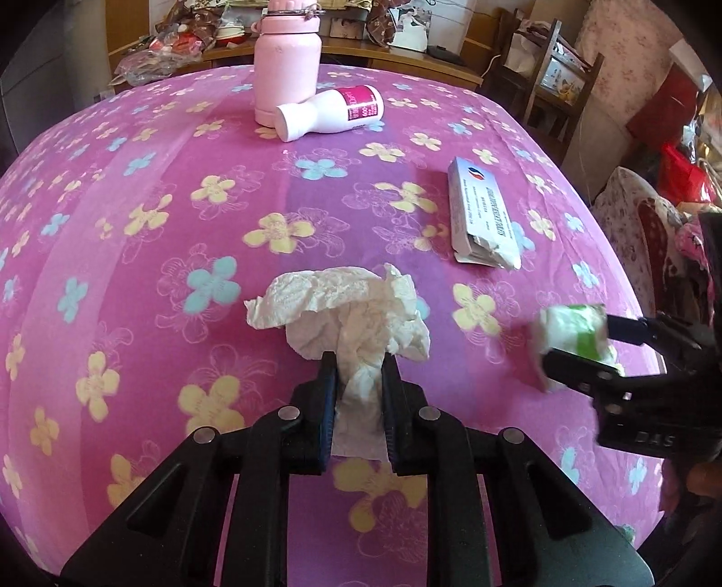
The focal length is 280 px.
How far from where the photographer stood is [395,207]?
0.667 feet

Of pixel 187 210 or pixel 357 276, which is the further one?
pixel 187 210

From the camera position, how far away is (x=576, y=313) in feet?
0.47

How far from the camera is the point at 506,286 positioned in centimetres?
18.1

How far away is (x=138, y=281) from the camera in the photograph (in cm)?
13.9

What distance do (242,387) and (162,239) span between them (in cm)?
12.4

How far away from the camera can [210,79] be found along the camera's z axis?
0.36 metres

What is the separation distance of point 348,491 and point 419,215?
0.19 m

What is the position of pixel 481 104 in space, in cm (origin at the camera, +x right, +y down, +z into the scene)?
(26.3, -40.6, 44.7)

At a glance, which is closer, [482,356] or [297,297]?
[297,297]

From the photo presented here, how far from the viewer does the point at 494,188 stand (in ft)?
0.71

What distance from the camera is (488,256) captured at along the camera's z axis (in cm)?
17.6

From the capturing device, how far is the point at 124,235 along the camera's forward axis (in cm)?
15.5

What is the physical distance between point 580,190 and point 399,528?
1.78m

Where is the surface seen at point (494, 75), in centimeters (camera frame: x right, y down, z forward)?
(73.0, -117.5, 99.9)

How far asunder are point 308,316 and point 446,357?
0.262 feet

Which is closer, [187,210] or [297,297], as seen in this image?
[297,297]
